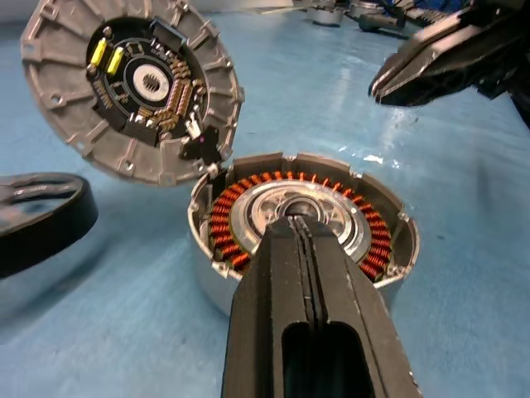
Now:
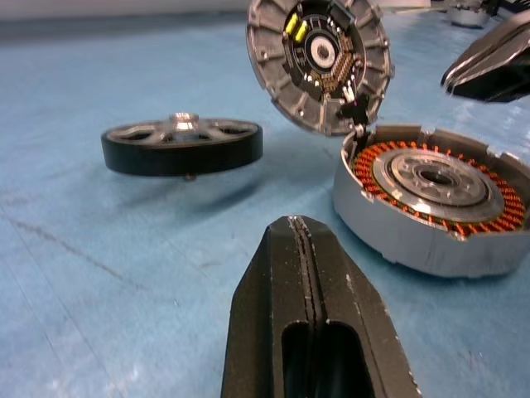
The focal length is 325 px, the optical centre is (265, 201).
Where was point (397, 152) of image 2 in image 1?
[260, 189]
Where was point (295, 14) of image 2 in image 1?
[102, 39]
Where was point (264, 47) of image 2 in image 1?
[57, 89]
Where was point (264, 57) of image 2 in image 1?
[59, 103]
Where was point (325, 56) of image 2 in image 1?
[156, 87]
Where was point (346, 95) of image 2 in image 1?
[190, 131]
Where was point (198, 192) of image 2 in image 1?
[11, 288]
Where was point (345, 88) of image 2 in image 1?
[188, 122]
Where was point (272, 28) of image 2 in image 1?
[66, 62]
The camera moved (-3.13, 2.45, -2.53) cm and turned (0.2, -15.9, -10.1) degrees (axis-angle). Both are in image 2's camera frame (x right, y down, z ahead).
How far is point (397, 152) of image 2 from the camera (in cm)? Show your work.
In image 1: (260, 189)
Lens distortion: small
Without the rotation = (260, 189) rotated by (-0.2, 15.9, 10.1) degrees = (354, 197)
Parallax in y = 197 − 152 = 45 px
Pixels from centre = 197 − 201 = -4 px
Depth = (focal length × move down − pixels from centre × move ahead) / parallax = (325 × 2.45 − (-4) × (-2.53)) / 45 = (796.25 − 10.12) / 45 = 786.13 / 45 = 17.5 cm
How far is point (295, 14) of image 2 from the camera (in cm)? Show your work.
In image 1: (102, 39)
Lens distortion: small
Without the rotation = (102, 39) rotated by (-0.2, 15.9, 10.1) degrees = (230, 37)
Parallax in x = 230 − 295 = -65 px
Pixels from centre = 230 − 265 = -35 px
Depth = (focal length × move right − pixels from centre × move ahead) / parallax = (325 × (-3.13) − (-35) × (-2.53)) / (-65) = (-1017.25 − 88.55) / (-65) = -1105.8 / (-65) = 17.0 cm
